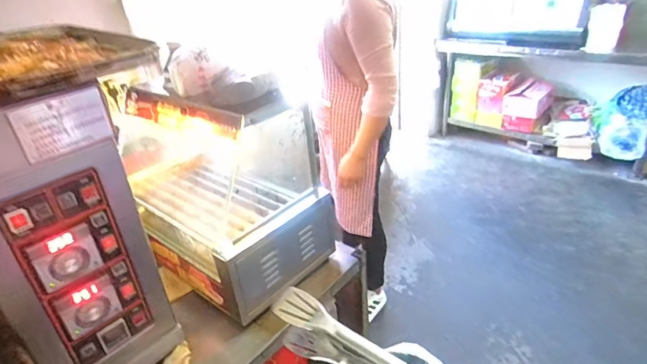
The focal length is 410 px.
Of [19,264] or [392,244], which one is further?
[392,244]

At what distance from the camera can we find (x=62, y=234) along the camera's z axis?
675mm

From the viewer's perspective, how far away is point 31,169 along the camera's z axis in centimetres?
61.4

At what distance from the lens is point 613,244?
7.444 ft

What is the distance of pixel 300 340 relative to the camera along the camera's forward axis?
1.823 ft

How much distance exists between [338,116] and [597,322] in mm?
1485

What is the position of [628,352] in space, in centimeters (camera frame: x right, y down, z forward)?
(125.2, 70.0, 169.9)

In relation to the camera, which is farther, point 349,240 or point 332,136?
point 349,240

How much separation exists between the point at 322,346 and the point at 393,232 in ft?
6.55

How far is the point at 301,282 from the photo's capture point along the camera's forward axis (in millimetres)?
1086

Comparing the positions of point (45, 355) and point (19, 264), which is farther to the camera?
point (45, 355)

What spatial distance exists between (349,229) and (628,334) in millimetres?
1297

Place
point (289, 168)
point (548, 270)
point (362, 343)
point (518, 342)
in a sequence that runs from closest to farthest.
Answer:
point (362, 343)
point (289, 168)
point (518, 342)
point (548, 270)

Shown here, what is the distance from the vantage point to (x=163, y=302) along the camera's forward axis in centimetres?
87.0

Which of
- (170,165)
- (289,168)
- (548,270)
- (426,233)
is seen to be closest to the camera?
(289,168)

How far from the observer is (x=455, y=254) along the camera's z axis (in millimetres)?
2213

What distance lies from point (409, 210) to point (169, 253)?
186.9 centimetres

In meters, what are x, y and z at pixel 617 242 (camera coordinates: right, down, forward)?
(1.621, 0.334, 2.282)

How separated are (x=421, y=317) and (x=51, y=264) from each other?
1.59 meters

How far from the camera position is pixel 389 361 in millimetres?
453

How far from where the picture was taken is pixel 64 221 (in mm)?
671

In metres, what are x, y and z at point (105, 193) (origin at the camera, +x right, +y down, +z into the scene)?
(-0.373, 0.019, 0.711)

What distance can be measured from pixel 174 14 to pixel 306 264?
3.579 ft
